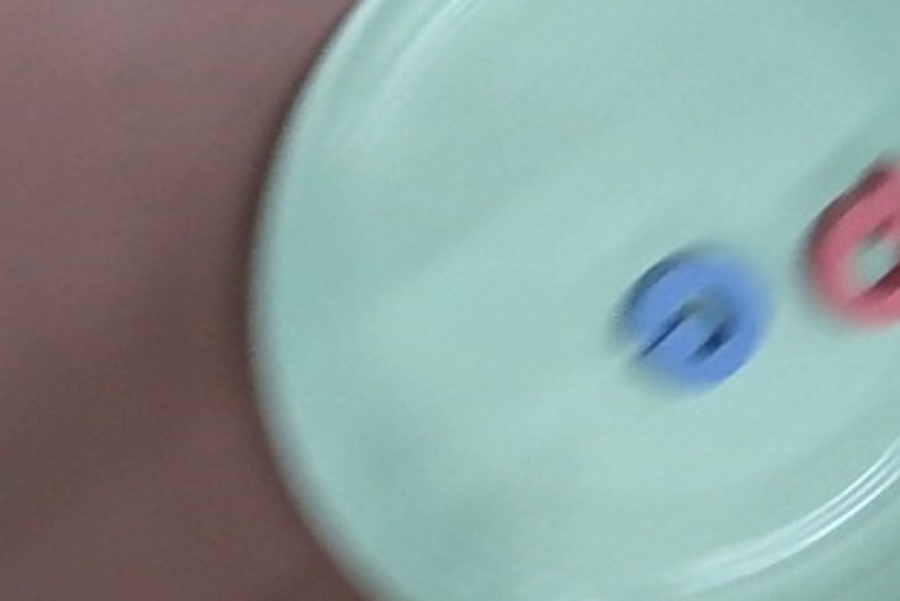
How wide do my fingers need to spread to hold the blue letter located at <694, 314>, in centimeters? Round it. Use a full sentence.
The width of the blue letter located at <694, 314> is 3 centimeters.
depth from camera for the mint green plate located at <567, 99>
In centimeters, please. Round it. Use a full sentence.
The estimated depth of the mint green plate located at <567, 99> from the camera is 25 centimeters.
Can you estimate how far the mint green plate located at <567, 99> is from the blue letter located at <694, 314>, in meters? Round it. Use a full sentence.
A straight line from the blue letter located at <694, 314> to the mint green plate located at <567, 99> would be 0.06 meters long.
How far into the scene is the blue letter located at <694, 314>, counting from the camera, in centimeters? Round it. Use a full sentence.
The depth of the blue letter located at <694, 314> is 26 centimeters.
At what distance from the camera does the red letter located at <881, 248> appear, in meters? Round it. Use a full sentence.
Seen from the camera, the red letter located at <881, 248> lies at a depth of 0.26 meters.
